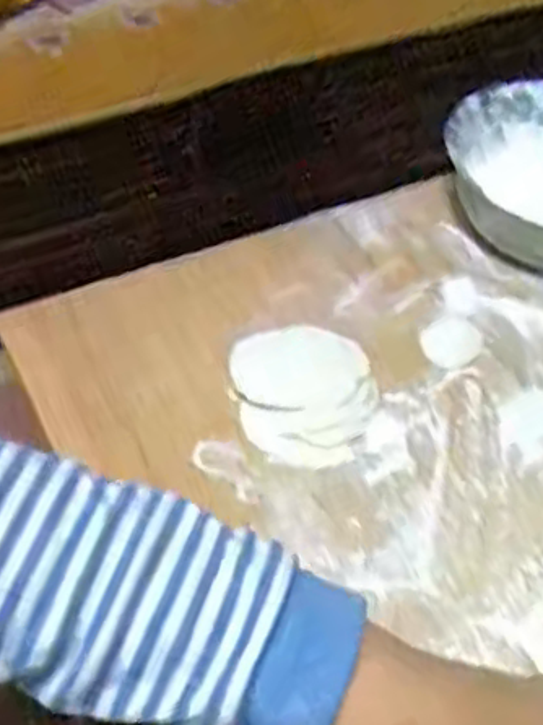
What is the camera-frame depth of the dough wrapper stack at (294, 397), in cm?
51.7
